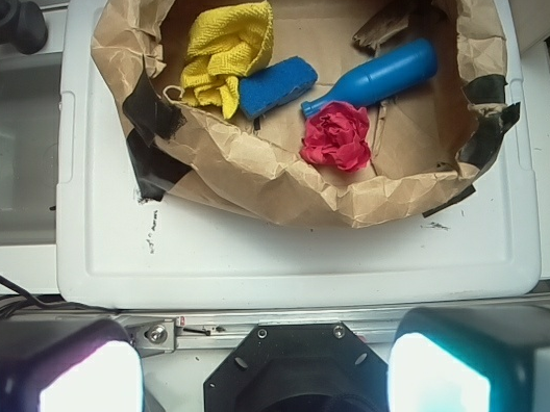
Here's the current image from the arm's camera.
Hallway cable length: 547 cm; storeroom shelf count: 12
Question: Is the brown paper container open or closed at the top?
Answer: It is open at the top.

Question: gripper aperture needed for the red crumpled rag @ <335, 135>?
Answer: approx. 4.8 cm

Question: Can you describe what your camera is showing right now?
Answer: I see a brown paper container patched with black tape on a white surface, holding a yellow cloth, a blue sponge-like block, a blue bottle and a crumpled pinkish-red item, with parts of my gripper along the bottom edge.

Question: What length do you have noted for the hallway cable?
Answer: The hallway cable is noted as 547 cm long.

